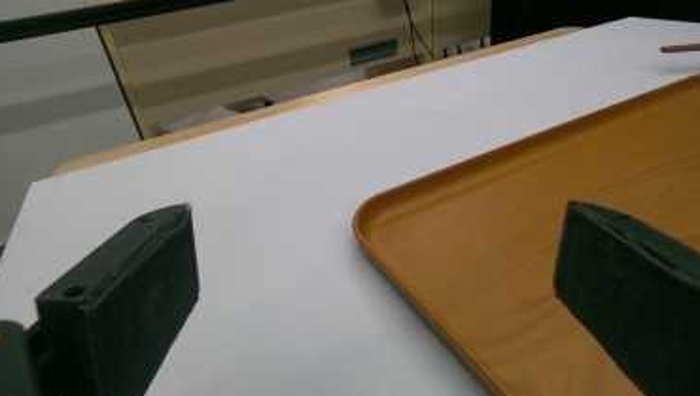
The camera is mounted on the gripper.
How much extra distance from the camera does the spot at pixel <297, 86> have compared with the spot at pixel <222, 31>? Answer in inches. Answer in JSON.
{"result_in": 7.8}

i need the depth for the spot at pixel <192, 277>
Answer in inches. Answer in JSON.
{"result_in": 3.5}

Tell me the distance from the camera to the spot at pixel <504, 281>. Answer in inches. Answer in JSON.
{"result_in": 7.9}

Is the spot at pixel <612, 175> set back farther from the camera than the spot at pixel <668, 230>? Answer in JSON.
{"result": true}

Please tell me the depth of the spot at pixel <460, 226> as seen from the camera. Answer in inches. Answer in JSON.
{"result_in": 9.4}

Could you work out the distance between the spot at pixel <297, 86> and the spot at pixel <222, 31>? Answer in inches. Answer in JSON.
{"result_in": 12.4}

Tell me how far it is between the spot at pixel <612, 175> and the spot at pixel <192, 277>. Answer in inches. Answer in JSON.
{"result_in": 10.6}

